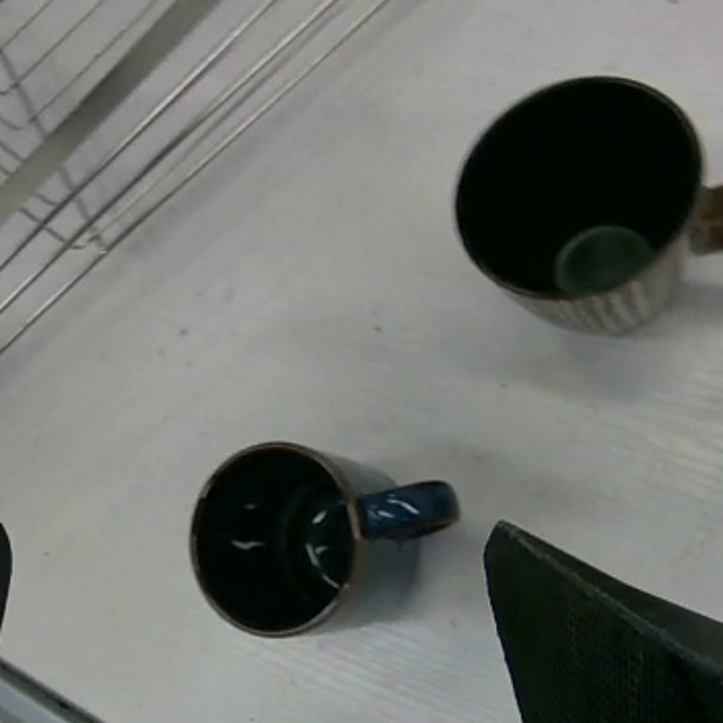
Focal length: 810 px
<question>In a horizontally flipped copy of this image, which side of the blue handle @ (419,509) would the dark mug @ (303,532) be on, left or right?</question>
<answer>right</answer>
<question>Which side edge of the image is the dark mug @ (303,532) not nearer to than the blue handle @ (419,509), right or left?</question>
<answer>right</answer>
